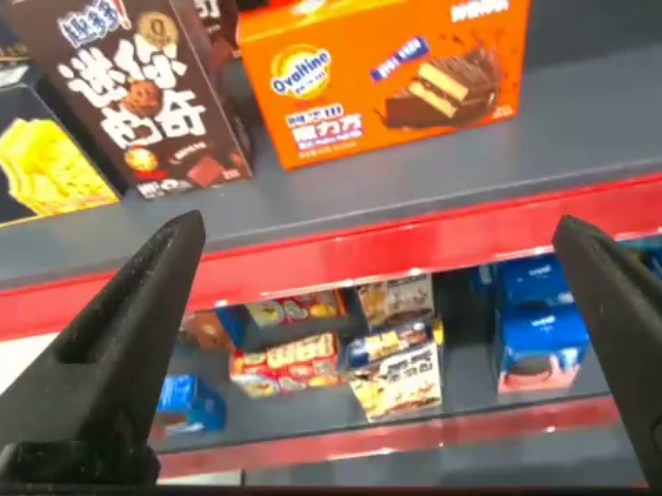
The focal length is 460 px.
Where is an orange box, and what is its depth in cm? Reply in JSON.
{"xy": [381, 73], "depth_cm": 28.6}
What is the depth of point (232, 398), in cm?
66.4
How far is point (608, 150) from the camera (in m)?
0.29
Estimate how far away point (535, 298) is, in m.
0.55
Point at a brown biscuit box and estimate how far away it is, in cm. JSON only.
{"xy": [120, 50], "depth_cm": 25.7}
